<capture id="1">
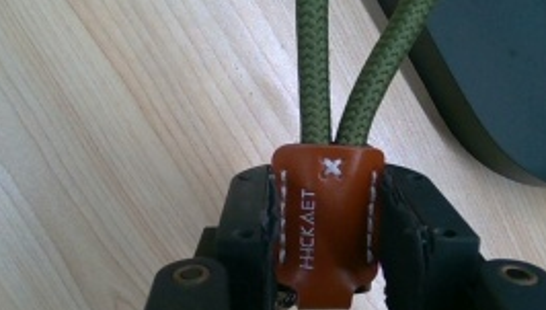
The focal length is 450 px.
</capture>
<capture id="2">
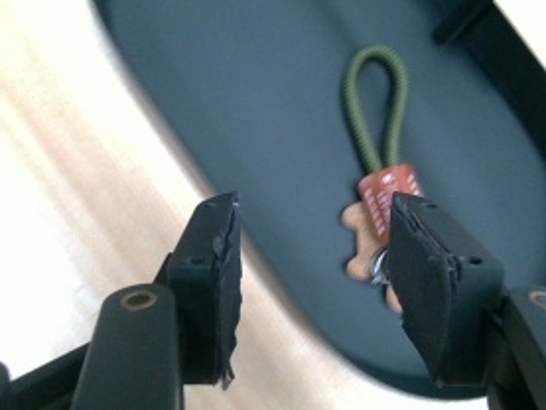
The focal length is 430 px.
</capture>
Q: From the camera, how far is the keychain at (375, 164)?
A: 21.2 cm
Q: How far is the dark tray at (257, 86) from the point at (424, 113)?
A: 8.7 cm
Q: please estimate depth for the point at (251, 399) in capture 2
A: 20.4 cm
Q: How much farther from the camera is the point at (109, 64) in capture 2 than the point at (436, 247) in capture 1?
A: 13.9 cm
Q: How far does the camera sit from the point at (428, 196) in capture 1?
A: 8.8 cm
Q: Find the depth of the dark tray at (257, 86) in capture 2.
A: 21.5 cm
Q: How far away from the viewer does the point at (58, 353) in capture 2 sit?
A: 20.1 cm
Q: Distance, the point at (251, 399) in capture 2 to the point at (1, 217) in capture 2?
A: 14.7 cm
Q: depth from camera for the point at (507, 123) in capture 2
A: 21.9 cm
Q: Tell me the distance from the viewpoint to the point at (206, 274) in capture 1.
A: 7.0 cm
